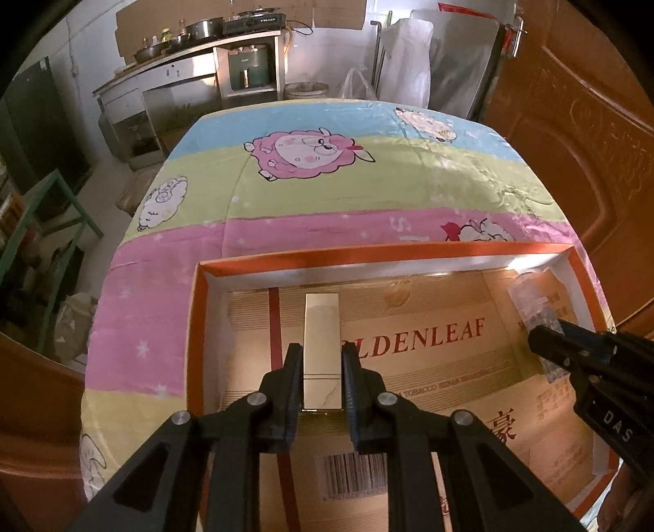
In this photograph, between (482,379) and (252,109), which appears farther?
(252,109)

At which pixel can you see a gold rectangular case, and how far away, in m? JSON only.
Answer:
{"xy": [322, 327], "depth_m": 0.119}

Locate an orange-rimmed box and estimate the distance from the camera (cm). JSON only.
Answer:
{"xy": [368, 251], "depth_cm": 13.0}

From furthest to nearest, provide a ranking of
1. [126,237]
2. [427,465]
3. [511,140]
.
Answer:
[511,140] → [126,237] → [427,465]

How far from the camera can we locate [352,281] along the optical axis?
0.491 feet

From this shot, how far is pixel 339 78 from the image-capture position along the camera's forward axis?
51.15 inches

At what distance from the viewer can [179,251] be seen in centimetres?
16.5

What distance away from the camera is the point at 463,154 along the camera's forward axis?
252 mm

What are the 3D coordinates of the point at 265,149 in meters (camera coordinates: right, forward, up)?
(-0.063, 0.234, 0.146)

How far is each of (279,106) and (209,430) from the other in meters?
0.40

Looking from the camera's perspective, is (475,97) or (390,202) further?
(475,97)

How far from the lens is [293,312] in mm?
141

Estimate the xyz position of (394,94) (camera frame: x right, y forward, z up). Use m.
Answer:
(0.341, 0.920, 0.931)

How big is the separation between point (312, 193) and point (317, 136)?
0.11 meters

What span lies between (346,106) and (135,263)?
339 mm

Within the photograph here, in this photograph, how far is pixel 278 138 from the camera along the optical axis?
24.6 centimetres

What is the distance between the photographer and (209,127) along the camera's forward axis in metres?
0.28

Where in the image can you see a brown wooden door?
[581, 135]

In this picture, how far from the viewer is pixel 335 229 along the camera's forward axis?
0.582 ft
